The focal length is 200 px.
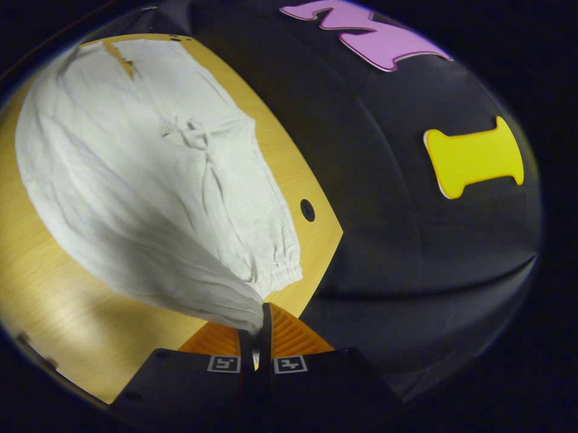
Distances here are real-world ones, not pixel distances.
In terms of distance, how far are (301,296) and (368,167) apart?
398 millimetres

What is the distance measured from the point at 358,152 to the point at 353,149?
17 millimetres

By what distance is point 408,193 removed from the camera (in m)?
0.444

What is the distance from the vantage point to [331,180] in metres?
0.546

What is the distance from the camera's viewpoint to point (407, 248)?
490 mm

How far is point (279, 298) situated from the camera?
1.020 ft

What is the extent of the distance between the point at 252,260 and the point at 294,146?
0.402 meters

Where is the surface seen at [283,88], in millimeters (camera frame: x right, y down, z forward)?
(7, -419, 439)

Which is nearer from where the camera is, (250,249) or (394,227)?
(250,249)

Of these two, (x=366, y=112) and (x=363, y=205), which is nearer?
(x=366, y=112)

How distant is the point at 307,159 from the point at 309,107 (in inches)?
6.88

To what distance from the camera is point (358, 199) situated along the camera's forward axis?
53.5cm

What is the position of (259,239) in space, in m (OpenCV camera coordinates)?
(-0.045, 0.039, 0.286)

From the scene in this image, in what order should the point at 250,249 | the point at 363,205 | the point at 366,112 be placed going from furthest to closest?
the point at 363,205 > the point at 366,112 > the point at 250,249

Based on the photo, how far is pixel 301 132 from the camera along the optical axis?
0.501 metres

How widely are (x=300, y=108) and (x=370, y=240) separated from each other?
48.3 cm

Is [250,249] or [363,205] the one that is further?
[363,205]

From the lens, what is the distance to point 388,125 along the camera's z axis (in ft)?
1.257

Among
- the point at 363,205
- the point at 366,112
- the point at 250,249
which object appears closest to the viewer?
the point at 250,249

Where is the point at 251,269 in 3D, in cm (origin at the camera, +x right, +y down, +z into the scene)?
(-5.1, 8.4, 25.6)

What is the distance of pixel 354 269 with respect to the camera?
62.3 centimetres

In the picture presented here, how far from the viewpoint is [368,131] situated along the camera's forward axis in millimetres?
417

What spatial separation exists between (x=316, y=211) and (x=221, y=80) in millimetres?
478
